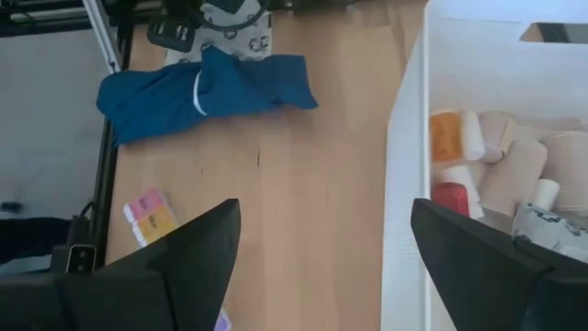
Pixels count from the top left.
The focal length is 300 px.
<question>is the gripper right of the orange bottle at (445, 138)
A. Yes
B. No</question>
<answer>B.</answer>
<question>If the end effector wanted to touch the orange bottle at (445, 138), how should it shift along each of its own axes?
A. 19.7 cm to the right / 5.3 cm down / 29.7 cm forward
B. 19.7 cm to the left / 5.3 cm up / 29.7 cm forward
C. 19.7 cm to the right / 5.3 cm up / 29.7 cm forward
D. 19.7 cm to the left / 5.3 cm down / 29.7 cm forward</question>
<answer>A.</answer>
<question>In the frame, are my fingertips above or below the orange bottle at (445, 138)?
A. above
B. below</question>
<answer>B.</answer>
